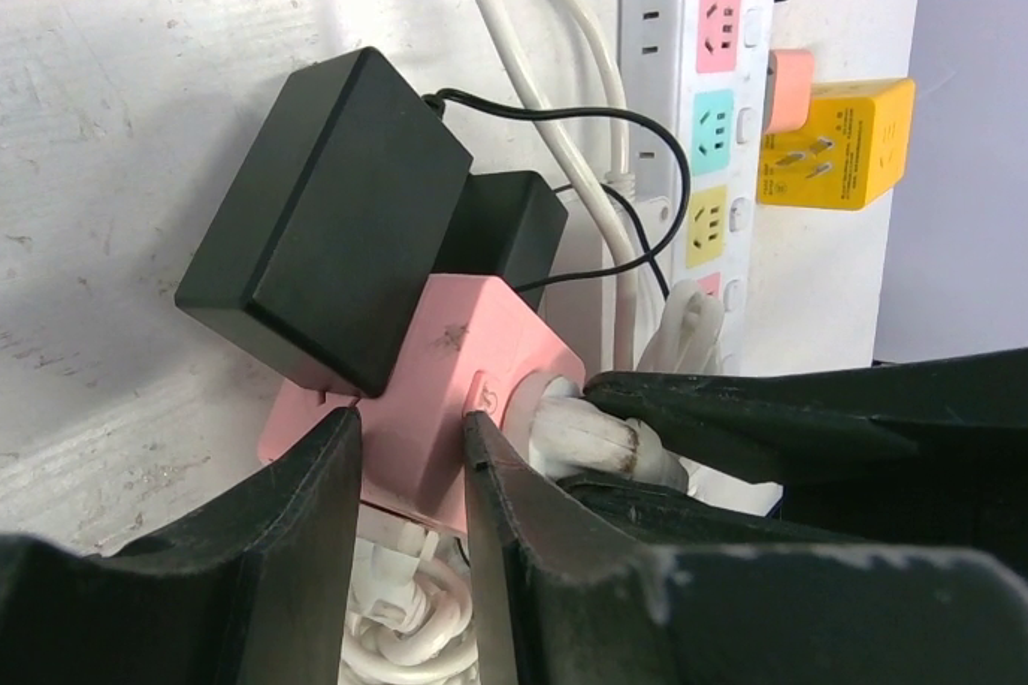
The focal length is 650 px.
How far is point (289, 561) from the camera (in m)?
0.08
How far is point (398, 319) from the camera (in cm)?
15.4
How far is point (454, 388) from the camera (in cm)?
14.7
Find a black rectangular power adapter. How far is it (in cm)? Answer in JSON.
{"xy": [314, 260], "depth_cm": 13.7}
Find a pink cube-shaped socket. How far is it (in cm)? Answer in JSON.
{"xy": [480, 340], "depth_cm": 15.2}
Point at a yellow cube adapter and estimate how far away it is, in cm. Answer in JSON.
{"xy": [833, 163], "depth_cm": 35.3}
